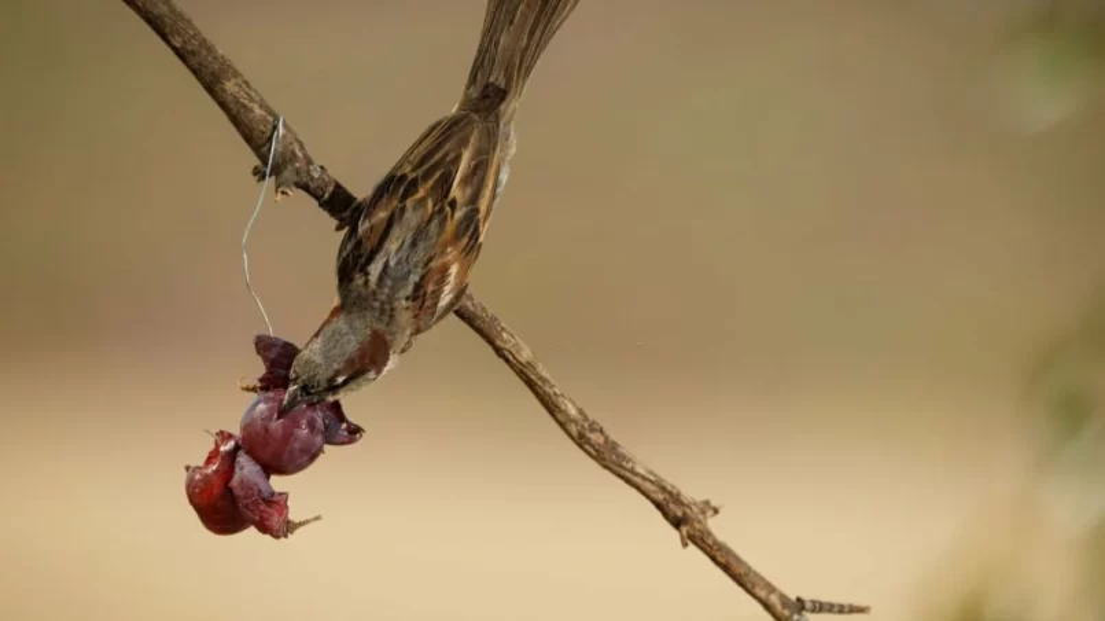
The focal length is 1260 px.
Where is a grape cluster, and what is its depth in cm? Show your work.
Position in the image: (264, 452)
Endpoints: (218, 533), (298, 348)
Size in pixels = √((298 − 218)² + (533 − 348)²) = 202 px
Physical size ≈ 6.1 cm
Depth = focal length × physical size / size in pixels = 1260 × 6.1 / 202 = 38.0 cm
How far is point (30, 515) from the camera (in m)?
0.555
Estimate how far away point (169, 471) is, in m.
0.566
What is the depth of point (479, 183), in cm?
44.6
